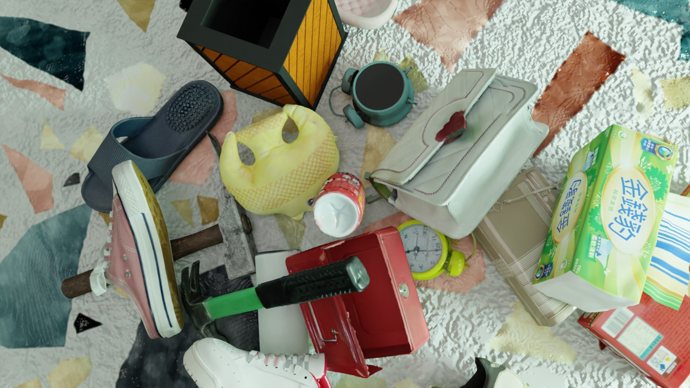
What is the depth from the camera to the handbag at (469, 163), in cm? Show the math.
Edges: (525, 81), (409, 216)
Physical size across the view ≈ 22.3 cm
Apparent size = √((525 − 409)² + (216 − 81)²) = 178 px
Focal length ≈ 490 px
Depth = focal length × physical size ÷ apparent size = 490 × 22.3 ÷ 178 = 61.4 cm
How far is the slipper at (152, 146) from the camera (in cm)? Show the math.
Edges: (203, 80), (93, 209)
Physical size across the view ≈ 25.0 cm
Apparent size = √((203 − 93)² + (209 − 80)²) = 170 px
Depth = focal length × physical size ÷ apparent size = 490 × 25.0 ÷ 170 = 72.1 cm
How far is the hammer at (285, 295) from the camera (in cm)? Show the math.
Edges: (180, 292), (367, 286)
Physical size across the view ≈ 22.4 cm
Apparent size = √((367 − 180)² + (292 − 286)²) = 187 px
Depth = focal length × physical size ÷ apparent size = 490 × 22.4 ÷ 187 = 58.7 cm
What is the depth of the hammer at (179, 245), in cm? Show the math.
Edges: (219, 141), (68, 298)
Physical size across the view ≈ 32.2 cm
Apparent size = √((219 − 68)² + (298 − 141)²) = 218 px
Depth = focal length × physical size ÷ apparent size = 490 × 32.2 ÷ 218 = 72.4 cm
